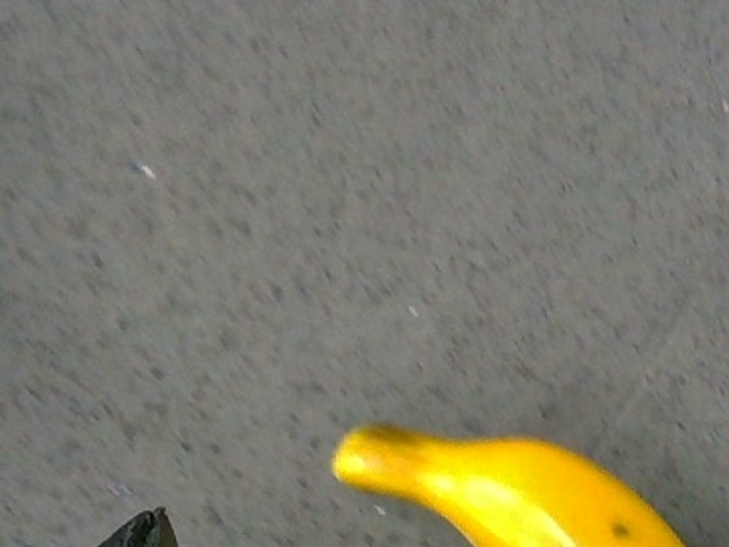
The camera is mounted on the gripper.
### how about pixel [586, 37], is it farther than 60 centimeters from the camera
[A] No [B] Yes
[A]

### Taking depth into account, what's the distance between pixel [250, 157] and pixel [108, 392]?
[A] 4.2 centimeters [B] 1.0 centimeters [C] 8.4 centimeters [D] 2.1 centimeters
[C]

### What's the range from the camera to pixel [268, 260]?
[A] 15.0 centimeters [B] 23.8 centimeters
[B]

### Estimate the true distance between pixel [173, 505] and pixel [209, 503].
0.9 centimeters

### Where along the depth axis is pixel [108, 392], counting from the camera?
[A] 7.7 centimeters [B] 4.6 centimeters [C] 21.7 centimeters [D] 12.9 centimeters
[C]

